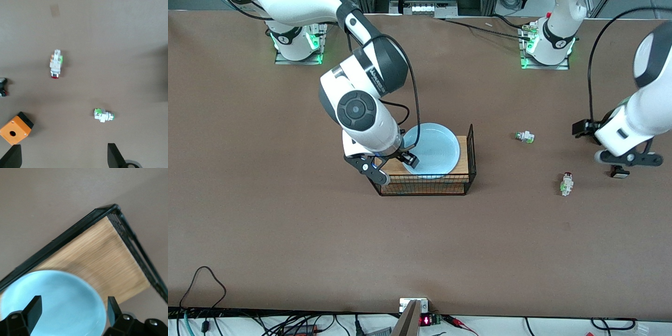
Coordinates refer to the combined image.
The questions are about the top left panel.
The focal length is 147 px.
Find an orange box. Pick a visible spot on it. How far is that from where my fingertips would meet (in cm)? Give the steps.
Where the fingertips would meet: pixel (65, 147), depth: about 16.4 cm
Orange box: pixel (15, 128), depth: about 47.1 cm
Ahead = object depth - fingertip depth = 47.1 - 16.4 = 30.7 cm
Right of the fingertips: about -18.1 cm
Down from the fingertips: about 5.6 cm
Straight-line distance = sqrt(ahead^2 + right^2 + down^2) = sqrt(30.7^2 + (-18.1)^2 + 5.6^2) = 36.1 cm
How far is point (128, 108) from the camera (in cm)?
48.7
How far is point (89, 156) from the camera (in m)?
0.571
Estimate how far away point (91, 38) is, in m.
0.416
